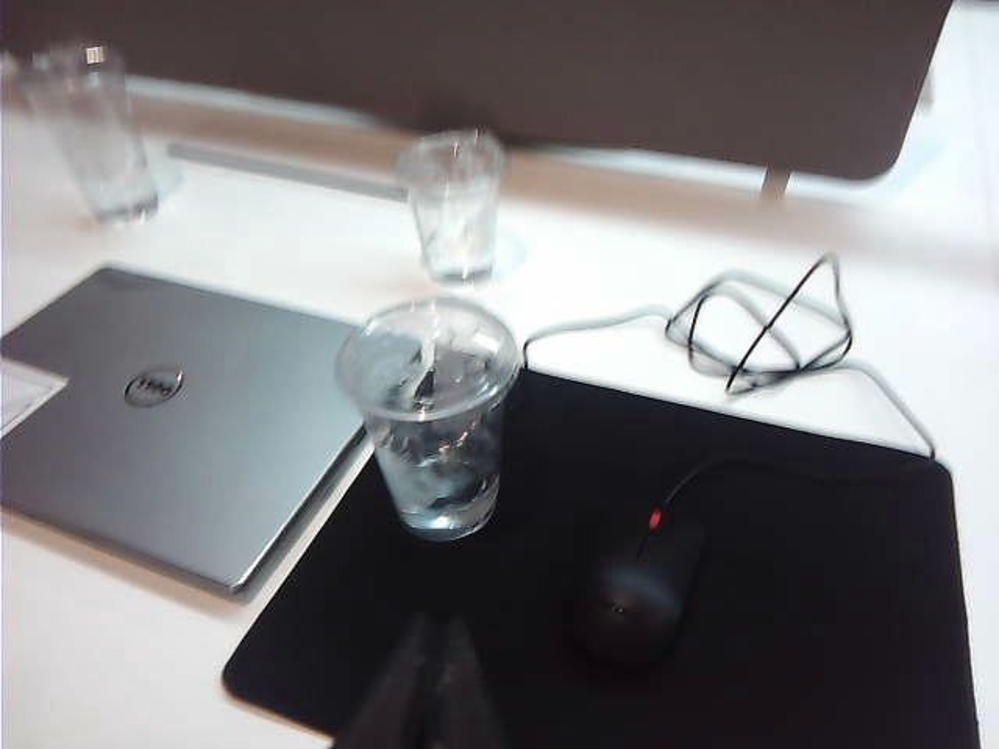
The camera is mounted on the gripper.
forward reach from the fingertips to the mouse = 19.4 cm.
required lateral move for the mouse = Right.
